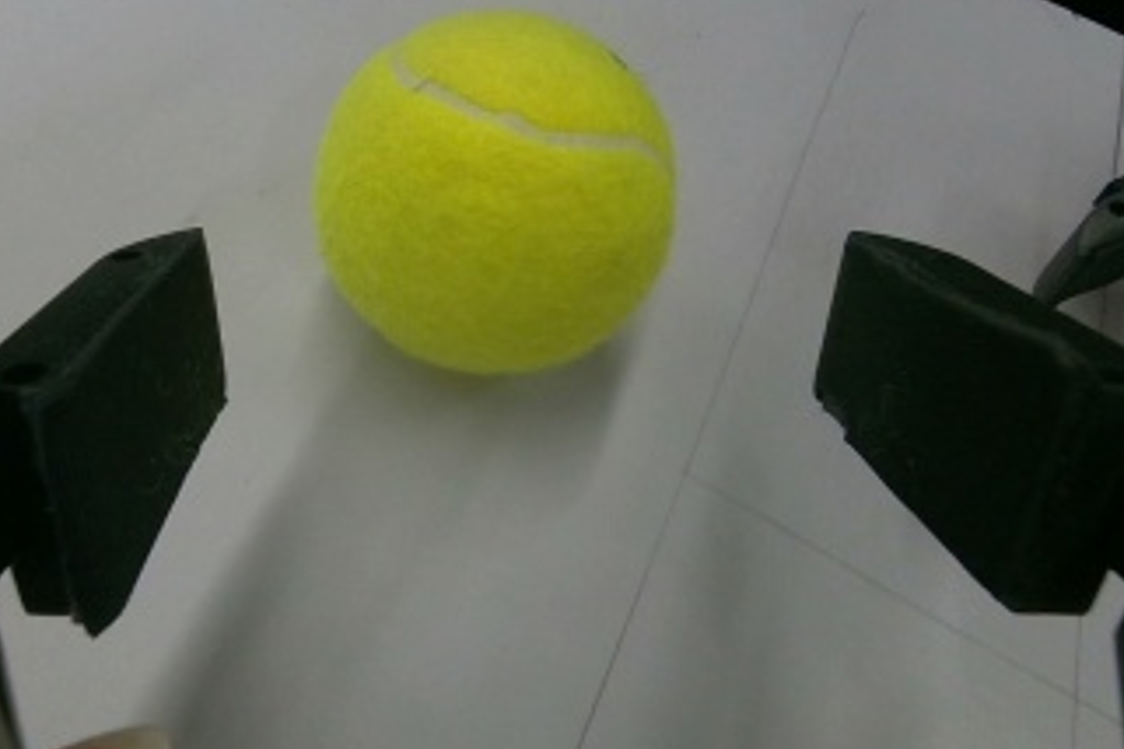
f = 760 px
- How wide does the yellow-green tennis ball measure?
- 60 millimetres
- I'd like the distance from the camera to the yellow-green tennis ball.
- 111 millimetres
